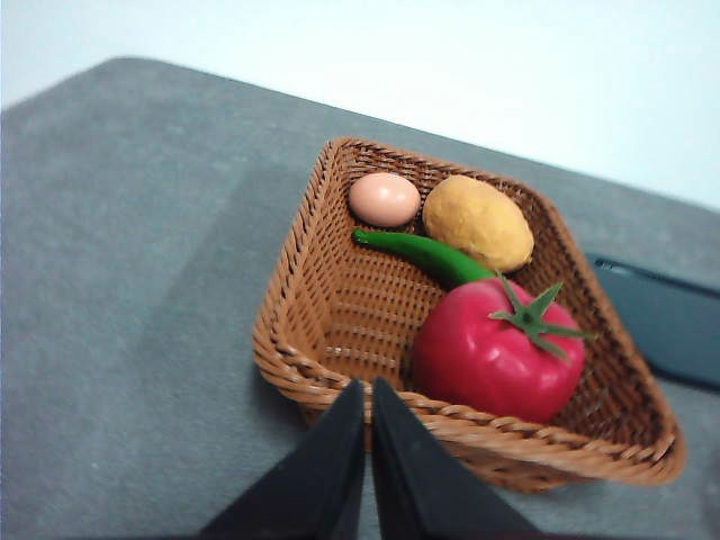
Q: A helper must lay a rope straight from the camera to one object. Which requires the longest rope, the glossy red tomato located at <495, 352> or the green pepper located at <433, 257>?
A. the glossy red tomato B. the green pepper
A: B
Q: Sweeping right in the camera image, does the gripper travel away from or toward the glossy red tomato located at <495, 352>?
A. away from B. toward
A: B
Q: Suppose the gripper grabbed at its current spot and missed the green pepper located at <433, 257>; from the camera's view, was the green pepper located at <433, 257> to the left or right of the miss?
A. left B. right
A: B
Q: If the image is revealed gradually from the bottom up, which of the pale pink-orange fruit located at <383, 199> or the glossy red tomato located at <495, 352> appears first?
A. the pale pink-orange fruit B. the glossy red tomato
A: B
